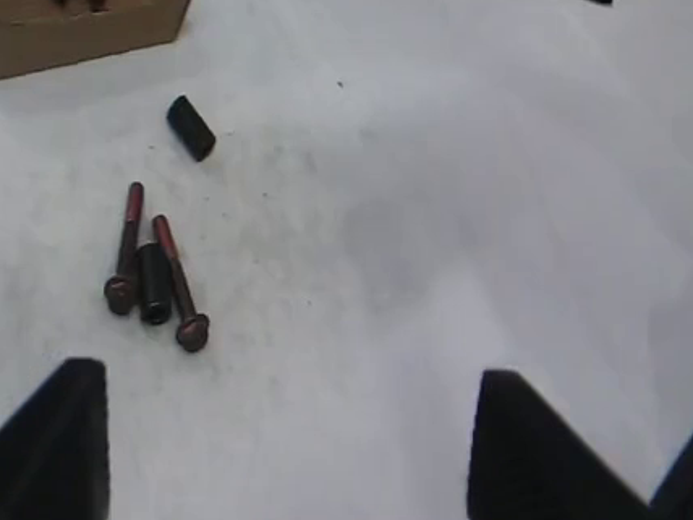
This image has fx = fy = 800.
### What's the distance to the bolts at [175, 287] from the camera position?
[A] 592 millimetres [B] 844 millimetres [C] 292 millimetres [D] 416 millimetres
[D]

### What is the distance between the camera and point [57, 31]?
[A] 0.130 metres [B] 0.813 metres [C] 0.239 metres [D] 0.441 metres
[D]

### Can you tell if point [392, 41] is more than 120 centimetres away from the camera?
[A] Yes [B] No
[B]

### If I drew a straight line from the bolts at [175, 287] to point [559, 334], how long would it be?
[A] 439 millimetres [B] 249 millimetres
[B]

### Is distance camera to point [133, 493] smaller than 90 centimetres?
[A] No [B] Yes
[B]

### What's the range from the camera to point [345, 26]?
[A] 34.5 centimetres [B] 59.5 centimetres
[B]

